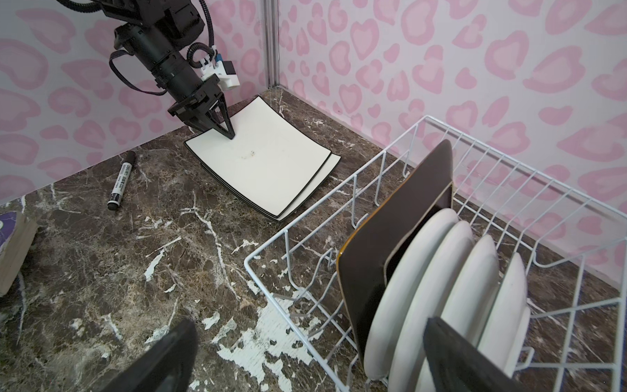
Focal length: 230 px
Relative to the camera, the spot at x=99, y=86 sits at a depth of 47.2 centimeters.
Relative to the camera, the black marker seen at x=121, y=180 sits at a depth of 43.6 centimeters.
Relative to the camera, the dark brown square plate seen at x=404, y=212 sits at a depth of 20.8 centimeters.
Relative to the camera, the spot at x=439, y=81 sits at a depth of 47.2 centimeters.
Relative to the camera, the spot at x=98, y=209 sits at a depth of 41.1 centimeters.
